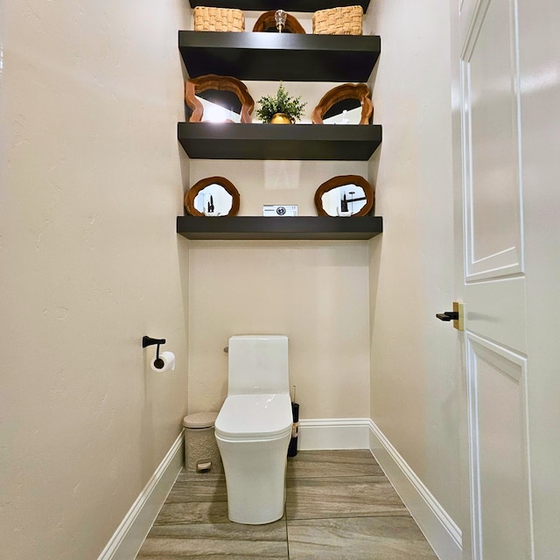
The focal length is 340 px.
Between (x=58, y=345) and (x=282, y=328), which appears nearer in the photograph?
(x=58, y=345)

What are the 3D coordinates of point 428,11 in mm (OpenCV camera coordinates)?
(608, -1100, 1387)

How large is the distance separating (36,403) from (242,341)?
1.34 metres

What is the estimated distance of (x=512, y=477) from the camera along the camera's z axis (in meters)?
0.70

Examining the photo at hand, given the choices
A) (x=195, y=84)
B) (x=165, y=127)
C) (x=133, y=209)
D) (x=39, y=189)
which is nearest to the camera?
(x=39, y=189)

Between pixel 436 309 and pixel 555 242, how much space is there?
83cm

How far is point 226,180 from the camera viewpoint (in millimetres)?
2201

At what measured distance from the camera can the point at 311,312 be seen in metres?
2.28

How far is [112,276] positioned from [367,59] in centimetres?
195

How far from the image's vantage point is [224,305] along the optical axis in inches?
88.7

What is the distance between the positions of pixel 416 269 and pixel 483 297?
694 millimetres

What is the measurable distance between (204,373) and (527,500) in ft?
6.15

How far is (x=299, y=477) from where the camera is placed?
1.89 meters

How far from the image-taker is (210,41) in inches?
77.5

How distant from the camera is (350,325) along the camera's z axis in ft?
7.50

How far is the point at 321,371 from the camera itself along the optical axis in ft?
7.46

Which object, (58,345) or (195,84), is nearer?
(58,345)

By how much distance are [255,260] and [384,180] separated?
944 mm

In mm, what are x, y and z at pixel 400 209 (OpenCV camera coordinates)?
(608, -356, 1710)

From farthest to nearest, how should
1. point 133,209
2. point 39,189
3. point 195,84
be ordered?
point 195,84 > point 133,209 > point 39,189

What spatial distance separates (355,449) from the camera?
2.20 meters

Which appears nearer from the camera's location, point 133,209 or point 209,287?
point 133,209

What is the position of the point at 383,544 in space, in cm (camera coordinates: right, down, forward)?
(43, 110, 140)
